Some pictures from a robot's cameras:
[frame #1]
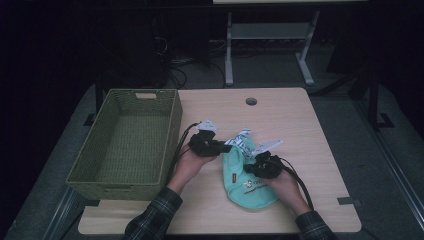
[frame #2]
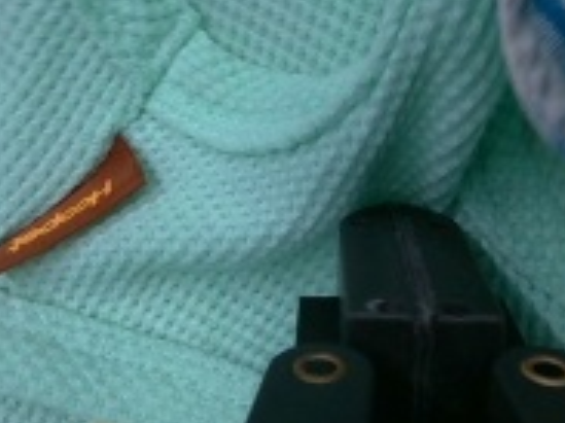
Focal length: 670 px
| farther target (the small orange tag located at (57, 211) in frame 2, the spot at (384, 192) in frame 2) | The small orange tag located at (57, 211) in frame 2. |
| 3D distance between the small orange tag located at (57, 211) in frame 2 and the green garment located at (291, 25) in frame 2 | 2 inches. |
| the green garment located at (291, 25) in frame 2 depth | 5 inches. |
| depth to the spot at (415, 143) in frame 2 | 4 inches. |
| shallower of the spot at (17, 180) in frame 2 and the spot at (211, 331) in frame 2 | The spot at (211, 331) in frame 2. |
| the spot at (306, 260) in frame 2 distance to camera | 4 inches. |
